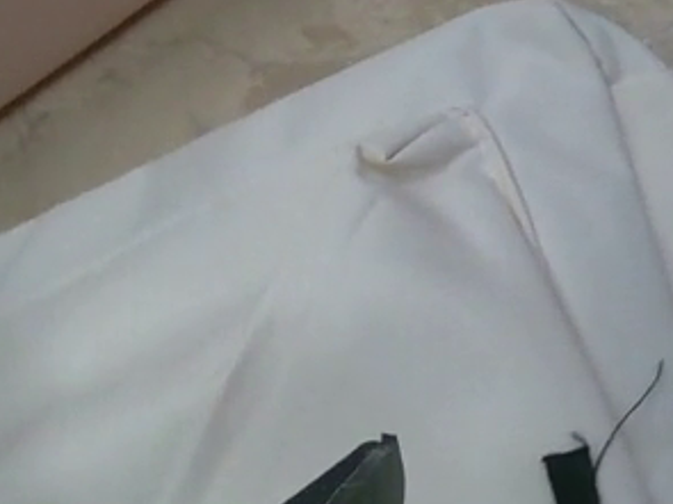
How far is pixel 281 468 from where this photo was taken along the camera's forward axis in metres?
0.251

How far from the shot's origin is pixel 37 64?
1.555ft

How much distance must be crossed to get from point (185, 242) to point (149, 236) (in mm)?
15

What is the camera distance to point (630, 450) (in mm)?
238

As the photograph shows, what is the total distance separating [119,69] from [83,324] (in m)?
0.205

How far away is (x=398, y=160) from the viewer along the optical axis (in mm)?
272

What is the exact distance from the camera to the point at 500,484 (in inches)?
9.42

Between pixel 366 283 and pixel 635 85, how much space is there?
0.318 feet

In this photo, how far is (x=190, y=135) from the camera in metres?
0.445

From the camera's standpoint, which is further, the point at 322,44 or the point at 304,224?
the point at 322,44

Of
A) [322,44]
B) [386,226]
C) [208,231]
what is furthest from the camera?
[322,44]

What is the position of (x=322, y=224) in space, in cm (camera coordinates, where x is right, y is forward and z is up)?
(-0.3, 27.3, 0.7)

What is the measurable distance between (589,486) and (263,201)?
0.393ft

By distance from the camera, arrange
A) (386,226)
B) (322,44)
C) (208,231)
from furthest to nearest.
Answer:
(322,44) → (208,231) → (386,226)

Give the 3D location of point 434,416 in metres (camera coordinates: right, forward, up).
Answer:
(0.025, 0.246, -0.040)

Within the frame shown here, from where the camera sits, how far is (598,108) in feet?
0.896

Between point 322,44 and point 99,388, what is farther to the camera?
point 322,44

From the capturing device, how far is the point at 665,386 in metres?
0.244

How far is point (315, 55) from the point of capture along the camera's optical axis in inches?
17.07

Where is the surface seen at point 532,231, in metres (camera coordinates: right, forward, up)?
(0.052, 0.261, 0.005)

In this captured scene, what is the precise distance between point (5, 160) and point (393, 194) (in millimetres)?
270

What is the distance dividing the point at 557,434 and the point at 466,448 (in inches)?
0.89

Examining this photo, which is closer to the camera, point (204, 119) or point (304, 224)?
point (304, 224)
